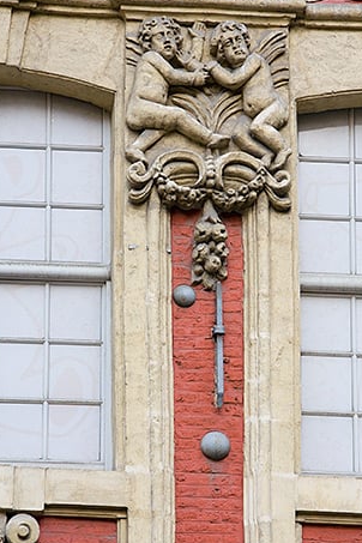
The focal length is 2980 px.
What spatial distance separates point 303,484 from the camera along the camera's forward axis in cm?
1736

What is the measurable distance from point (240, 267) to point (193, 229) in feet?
1.21

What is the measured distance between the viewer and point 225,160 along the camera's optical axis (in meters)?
18.0

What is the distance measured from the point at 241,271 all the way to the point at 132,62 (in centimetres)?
147

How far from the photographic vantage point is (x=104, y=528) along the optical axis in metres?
17.2

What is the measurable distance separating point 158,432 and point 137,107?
204cm

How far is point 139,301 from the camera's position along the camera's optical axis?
1763cm

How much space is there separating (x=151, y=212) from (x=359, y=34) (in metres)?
1.83

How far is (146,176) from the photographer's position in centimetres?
1787

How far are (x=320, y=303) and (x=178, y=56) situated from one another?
1740mm

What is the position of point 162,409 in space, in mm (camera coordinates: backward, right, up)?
(-17430, -109, -807)

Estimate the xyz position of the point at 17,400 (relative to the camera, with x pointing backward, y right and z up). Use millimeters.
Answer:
(-17637, -969, -767)

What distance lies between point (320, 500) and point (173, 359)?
3.96 ft

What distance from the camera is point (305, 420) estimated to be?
17786 mm

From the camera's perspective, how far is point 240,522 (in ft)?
56.6

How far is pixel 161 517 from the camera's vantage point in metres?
17.2

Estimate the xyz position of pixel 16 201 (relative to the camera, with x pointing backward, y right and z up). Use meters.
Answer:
(-18.09, -1.00, 0.42)

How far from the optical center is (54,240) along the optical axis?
18.0m
